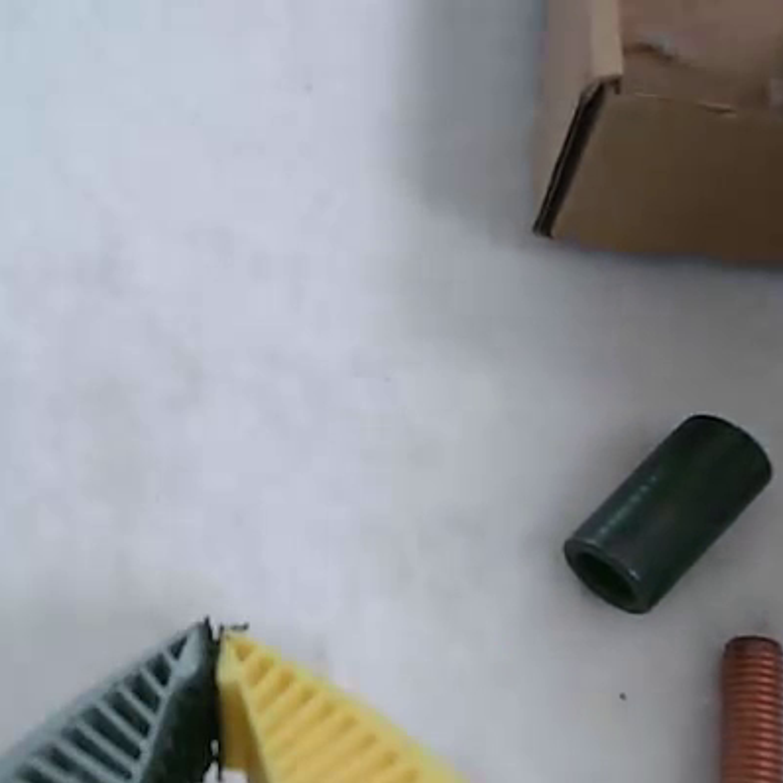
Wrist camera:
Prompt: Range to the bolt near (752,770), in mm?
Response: 142 mm.

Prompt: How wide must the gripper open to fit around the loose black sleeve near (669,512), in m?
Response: 0.017 m.

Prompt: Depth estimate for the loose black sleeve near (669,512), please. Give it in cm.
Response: 14.9 cm.

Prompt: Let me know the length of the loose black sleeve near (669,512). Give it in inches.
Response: 1.5 in.

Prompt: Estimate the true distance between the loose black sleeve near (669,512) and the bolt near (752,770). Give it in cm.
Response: 4.2 cm.

